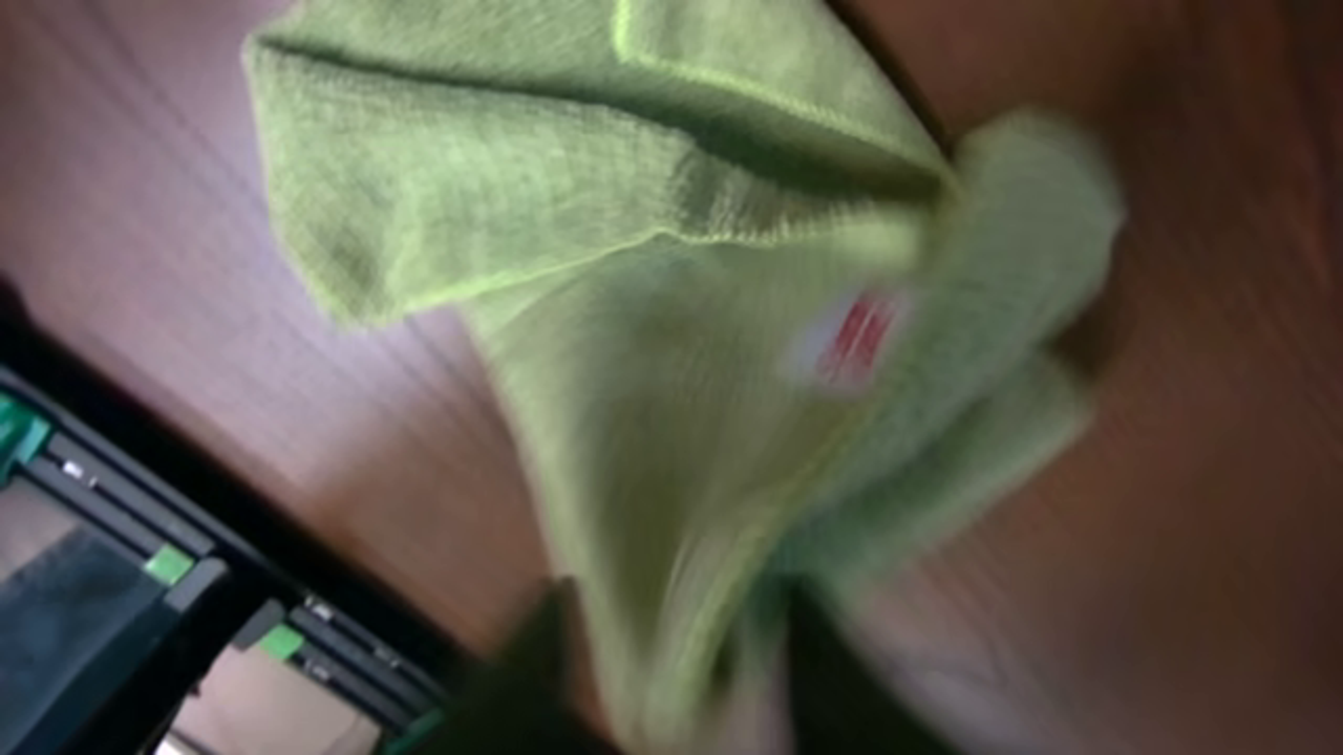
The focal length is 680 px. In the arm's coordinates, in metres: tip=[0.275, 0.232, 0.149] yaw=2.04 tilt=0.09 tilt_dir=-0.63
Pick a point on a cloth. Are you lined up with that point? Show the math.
Cloth: at (762, 292)
Spot straight below the gripper: (704, 271)
Offset right in the picture: about 0.020 m
Offset up in the picture: about -0.007 m
Picture right, in the arm's axes = (cos(yaw), sin(yaw)) = (cos(2.04), sin(2.04)) = (-0.452, 0.892)
Picture up, in the arm's axes = (-sin(yaw), cos(yaw)) = (-0.892, -0.452)
Move = offset right * picture right + offset up * picture up = 0.020 * (-0.452, 0.892) + (-0.007) * (-0.892, -0.452) = (-0.003, 0.021) m
New position = tip + move = (0.275, 0.232) + (-0.003, 0.021) = (0.272, 0.253) m
Length of the move = sqrt((-0.003)^2 + 0.021^2) = 0.021 m
Lined up (within 0.02 m)? 0.021 >= 0.02, so no
